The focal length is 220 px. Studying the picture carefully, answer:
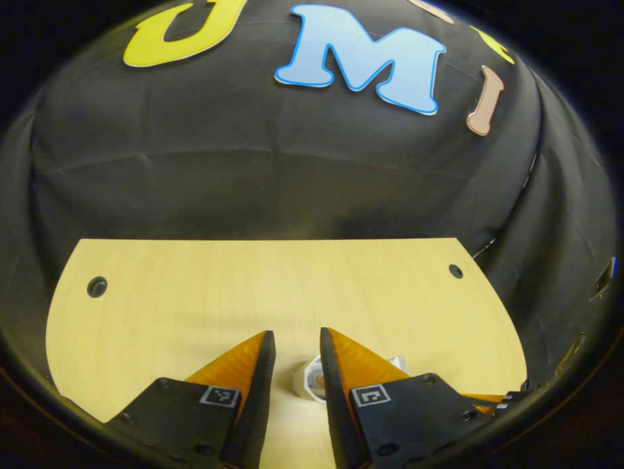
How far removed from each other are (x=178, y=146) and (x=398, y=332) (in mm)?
611

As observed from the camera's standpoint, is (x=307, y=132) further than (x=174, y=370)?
Yes

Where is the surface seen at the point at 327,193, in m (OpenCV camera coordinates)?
(0.039, -0.115, 0.527)

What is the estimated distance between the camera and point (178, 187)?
42.2 cm

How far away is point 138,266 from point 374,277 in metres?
0.49

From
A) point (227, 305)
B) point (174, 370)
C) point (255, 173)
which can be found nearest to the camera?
point (174, 370)

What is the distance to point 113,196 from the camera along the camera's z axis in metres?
0.37

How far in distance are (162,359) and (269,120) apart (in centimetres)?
53.4

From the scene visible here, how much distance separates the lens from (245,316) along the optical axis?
309 millimetres

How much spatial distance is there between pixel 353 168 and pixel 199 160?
36.0cm

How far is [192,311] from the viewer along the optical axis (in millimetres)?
295

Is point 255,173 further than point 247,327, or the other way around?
point 255,173

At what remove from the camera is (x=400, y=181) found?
54.6 cm

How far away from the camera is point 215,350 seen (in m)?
0.25

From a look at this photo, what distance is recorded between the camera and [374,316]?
0.35 m

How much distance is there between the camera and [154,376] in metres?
0.18

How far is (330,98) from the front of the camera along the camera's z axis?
374 mm

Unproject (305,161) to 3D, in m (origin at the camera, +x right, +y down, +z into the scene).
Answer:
(-0.011, -0.189, 0.460)

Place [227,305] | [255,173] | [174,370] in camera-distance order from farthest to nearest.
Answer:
[255,173] > [227,305] > [174,370]

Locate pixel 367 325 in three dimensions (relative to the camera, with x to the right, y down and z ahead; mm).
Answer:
(100, 177, 334)

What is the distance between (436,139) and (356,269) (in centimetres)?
46.6

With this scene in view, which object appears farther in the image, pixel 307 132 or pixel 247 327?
pixel 307 132

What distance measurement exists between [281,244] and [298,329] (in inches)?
8.37
